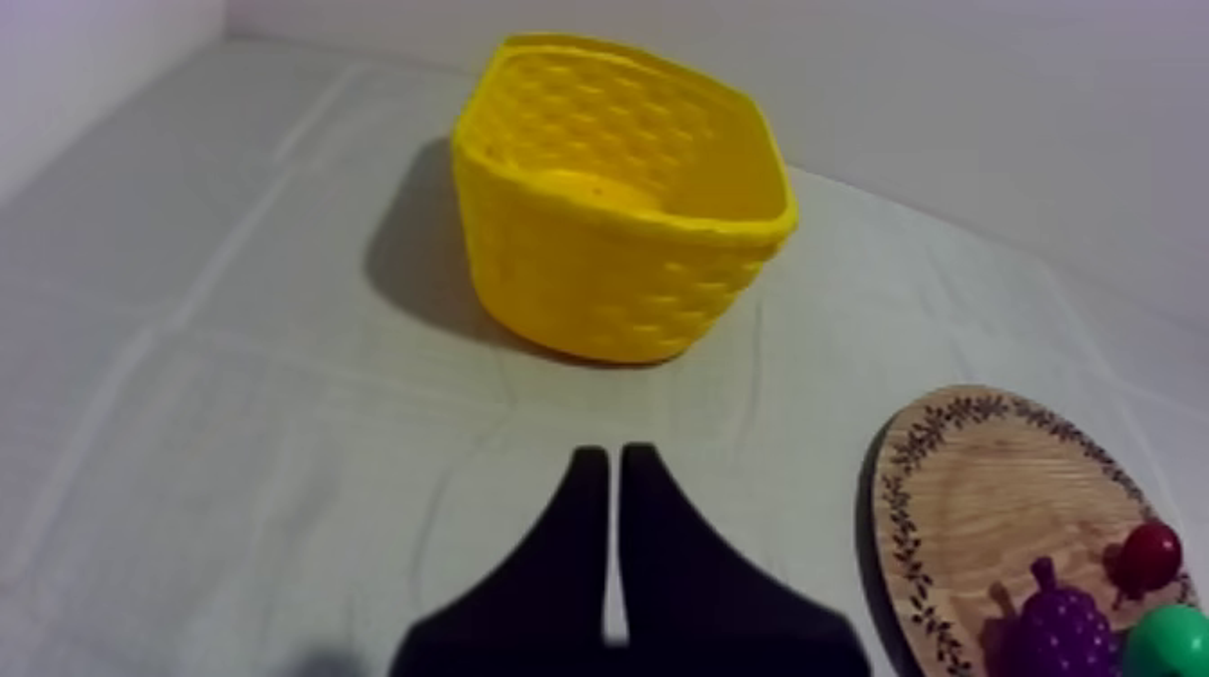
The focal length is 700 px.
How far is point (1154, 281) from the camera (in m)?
0.766
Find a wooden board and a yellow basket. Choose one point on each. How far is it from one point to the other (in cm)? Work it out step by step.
Wooden board: at (1001, 492), depth ≈ 41.3 cm
Yellow basket: at (589, 261), depth ≈ 35.7 cm
Offset across the image ≈ 31.5 cm
Depth offset = 41.3 − 35.7 = 5.6 cm
Total distance = √(offset across the image² + depth offset²) = √(31.5² + 5.6²) = 32.0 cm
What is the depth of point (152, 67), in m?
0.544
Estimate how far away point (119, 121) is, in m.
0.495
